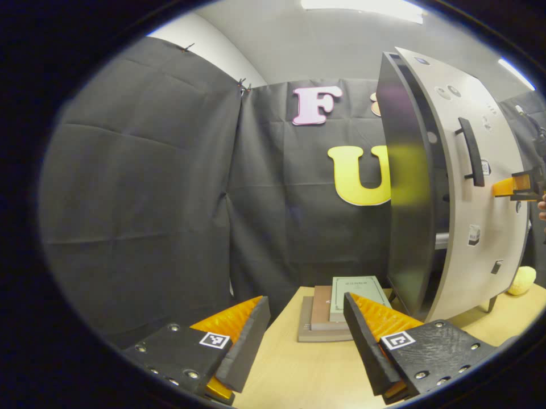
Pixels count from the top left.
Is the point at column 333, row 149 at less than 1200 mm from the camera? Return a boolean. true
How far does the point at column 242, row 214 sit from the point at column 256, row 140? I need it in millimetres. 491 mm
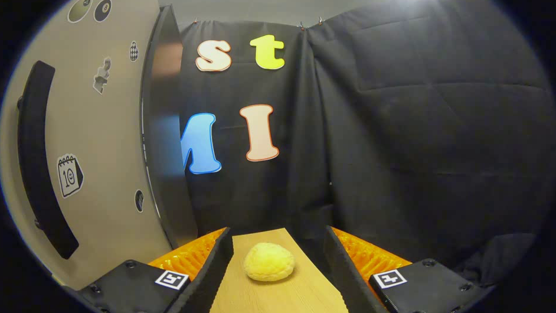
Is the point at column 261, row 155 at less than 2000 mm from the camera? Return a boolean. true
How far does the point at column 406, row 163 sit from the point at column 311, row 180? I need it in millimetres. 441 mm
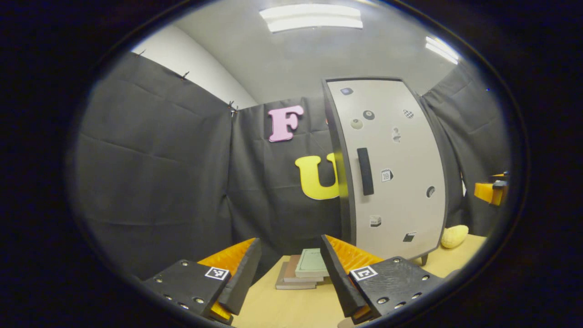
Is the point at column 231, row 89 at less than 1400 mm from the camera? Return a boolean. false
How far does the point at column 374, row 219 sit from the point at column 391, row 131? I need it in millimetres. 357 mm
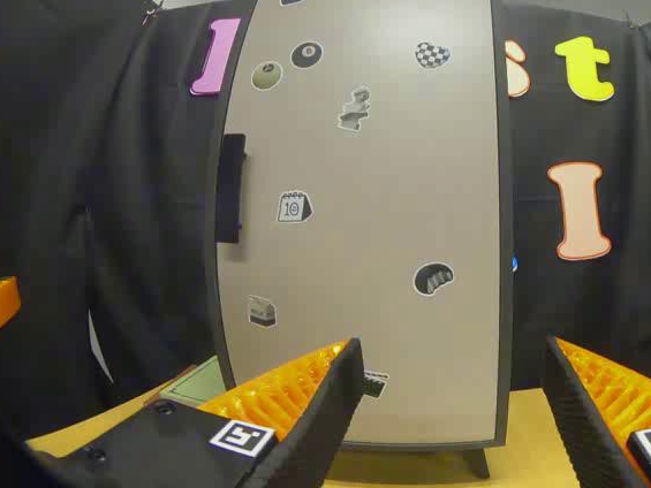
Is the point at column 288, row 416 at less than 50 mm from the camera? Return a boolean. false
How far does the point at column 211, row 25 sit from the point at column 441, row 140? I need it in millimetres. 1057 mm
